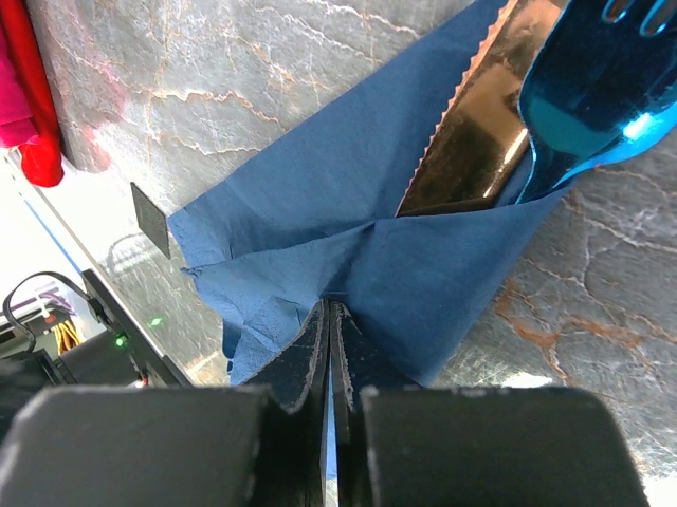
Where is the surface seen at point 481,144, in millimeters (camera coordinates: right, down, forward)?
(30, -23, 86)

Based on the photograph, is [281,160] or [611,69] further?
[281,160]

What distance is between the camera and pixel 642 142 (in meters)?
0.068

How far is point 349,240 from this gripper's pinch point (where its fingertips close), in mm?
37

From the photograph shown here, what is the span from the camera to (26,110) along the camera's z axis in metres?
0.267

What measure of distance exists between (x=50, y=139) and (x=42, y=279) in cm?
48.8

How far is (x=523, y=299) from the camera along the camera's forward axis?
9.8cm

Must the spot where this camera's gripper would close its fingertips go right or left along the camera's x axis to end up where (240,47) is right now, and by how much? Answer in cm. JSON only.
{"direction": "left", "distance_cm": 2.8}

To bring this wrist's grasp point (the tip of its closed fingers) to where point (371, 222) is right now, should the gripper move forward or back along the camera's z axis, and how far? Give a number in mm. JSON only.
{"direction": "back", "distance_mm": 33}

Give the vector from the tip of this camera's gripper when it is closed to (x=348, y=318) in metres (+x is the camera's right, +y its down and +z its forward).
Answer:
(0.006, -0.001, -0.020)

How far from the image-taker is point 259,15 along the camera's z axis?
0.116 m

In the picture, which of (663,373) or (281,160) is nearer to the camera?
(663,373)

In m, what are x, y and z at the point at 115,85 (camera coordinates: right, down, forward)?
(-0.108, -0.083, 0.201)

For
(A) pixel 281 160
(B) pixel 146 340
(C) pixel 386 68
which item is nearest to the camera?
(C) pixel 386 68

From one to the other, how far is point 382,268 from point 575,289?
48 mm

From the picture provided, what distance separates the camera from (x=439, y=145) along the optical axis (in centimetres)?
9.3

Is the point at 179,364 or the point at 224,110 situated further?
the point at 179,364

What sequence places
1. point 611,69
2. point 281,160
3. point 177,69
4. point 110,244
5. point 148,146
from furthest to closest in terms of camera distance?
point 110,244, point 148,146, point 177,69, point 281,160, point 611,69

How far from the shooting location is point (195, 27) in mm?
139

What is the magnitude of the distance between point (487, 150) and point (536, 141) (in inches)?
0.40

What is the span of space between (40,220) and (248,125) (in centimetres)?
52.5

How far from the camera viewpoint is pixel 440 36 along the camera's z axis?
0.083 meters

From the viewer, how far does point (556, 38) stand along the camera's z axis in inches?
2.71

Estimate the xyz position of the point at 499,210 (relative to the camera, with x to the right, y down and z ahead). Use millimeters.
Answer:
(34, -9, 86)

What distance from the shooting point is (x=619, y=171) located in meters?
0.073

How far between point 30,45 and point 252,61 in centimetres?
21.1

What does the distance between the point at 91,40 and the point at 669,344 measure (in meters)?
0.250
